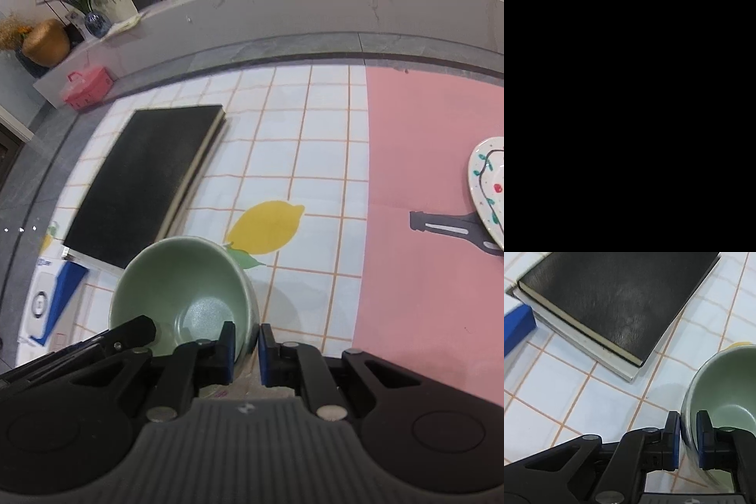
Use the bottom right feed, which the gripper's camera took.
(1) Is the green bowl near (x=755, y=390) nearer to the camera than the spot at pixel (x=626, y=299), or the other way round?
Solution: the green bowl near (x=755, y=390)
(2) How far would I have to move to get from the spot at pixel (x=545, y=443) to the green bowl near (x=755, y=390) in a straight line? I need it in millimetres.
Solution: 161 millimetres
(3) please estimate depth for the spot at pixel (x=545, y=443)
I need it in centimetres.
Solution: 20.5 centimetres
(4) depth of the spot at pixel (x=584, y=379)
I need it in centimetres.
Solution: 23.1 centimetres
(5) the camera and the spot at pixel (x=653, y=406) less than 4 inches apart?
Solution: nope
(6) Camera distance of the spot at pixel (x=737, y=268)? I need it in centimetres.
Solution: 31.7 centimetres
